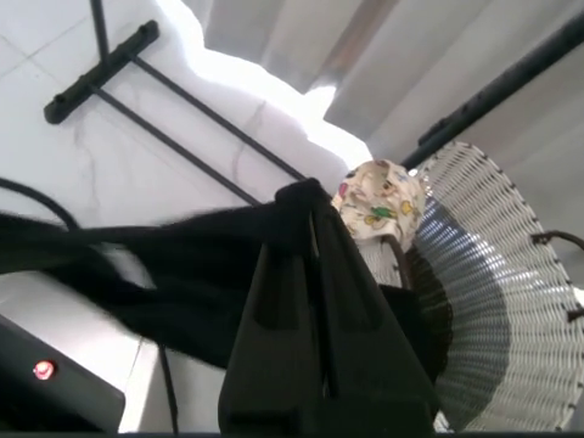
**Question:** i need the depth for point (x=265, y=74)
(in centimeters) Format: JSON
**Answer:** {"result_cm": 116.4}

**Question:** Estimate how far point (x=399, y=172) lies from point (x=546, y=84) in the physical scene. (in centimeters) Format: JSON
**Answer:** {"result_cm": 48.6}

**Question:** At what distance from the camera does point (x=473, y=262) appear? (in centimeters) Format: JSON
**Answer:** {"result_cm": 85.0}

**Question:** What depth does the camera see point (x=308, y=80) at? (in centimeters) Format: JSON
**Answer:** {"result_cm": 113.1}

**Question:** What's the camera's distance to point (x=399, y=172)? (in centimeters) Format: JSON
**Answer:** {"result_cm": 57.0}

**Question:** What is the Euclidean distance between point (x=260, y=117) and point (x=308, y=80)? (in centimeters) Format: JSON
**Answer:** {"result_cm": 17.0}

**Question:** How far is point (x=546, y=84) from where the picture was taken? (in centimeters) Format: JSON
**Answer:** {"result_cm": 82.0}

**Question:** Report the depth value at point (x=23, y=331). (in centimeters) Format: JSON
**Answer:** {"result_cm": 56.9}

